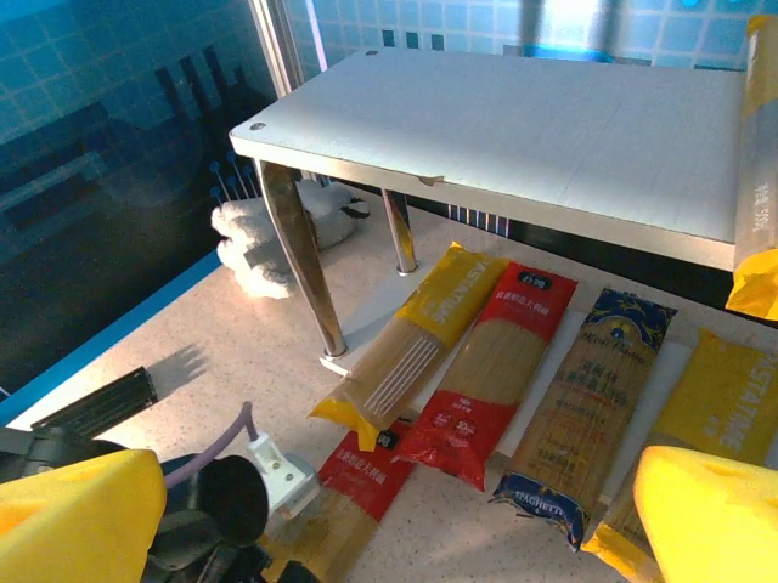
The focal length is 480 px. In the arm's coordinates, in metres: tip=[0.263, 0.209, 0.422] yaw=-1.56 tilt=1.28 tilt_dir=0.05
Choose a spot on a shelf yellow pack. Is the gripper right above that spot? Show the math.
Shelf yellow pack: at (430, 322)
Where the gripper would land: (426, 578)
Offset right in the image ≈ 0.001 m
Offset up in the image ≈ 0.330 m
Image right, in the arm's axes = (cos(yaw), sin(yaw)) = (cos(-1.56), sin(-1.56)) = (0.011, -1.000)
Image up, in the arm's axes = (-sin(yaw), cos(yaw)) = (1.000, 0.011)
Move = offset right × image right + offset up × image up = 0.001 × (0.011, -1.000) + 0.330 × (1.000, 0.011) = (0.330, 0.003) m
Target = tip + move = (0.263, 0.209) + (0.330, 0.003) = (0.593, 0.212) m
Length of the move = √(0.330² + 0.003²) = 0.330 m
Lined up (within 0.02 m)? 0.330 ≥ 0.02, so no
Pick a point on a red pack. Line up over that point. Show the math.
Red pack: at (460, 428)
Where the gripper would land: (426, 578)
Offset right in the image ≈ 0.020 m
Offset up in the image ≈ 0.192 m
Image right, in the arm's axes = (cos(yaw), sin(yaw)) = (cos(-1.56), sin(-1.56)) = (0.011, -1.000)
Image up, in the arm's axes = (-sin(yaw), cos(yaw)) = (1.000, 0.011)
Move = offset right × image right + offset up × image up = 0.020 × (0.011, -1.000) + 0.192 × (1.000, 0.011) = (0.192, -0.018) m
Target = tip + move = (0.263, 0.209) + (0.192, -0.018) = (0.455, 0.191) m
Length of the move = √(0.192² + (-0.018)²) = 0.193 m
Already lined up (within 0.02 m)? 0.193 ≥ 0.02, so no
